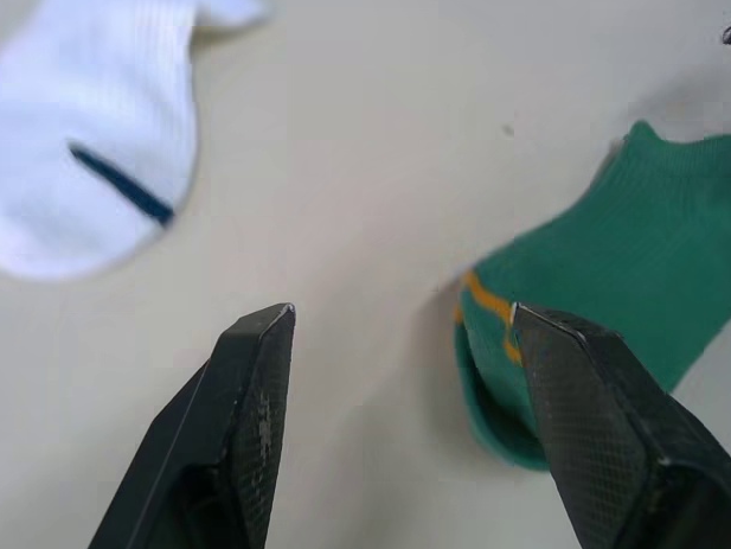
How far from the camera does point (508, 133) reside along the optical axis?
24.2 cm

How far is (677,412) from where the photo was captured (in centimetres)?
6.1

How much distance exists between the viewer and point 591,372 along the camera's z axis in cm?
6.9

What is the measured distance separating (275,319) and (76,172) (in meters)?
0.158

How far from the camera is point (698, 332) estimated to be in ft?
0.637

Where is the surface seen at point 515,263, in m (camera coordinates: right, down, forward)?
(0.053, -0.004, 0.164)

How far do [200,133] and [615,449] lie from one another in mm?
197

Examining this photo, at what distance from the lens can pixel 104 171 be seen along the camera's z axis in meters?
0.191

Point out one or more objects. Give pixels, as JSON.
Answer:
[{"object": "green sock", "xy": [583, 301]}]

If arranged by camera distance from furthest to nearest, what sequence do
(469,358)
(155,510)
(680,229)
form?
(680,229), (469,358), (155,510)

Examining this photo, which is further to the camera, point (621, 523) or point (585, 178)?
point (585, 178)

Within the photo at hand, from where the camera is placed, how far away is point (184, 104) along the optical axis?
20.5 centimetres

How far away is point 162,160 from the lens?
198 mm

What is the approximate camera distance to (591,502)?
0.223 ft

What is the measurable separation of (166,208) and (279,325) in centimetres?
13.2

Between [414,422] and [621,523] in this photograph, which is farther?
[414,422]

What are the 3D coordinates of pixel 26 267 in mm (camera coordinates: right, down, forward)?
(-129, -3, 175)
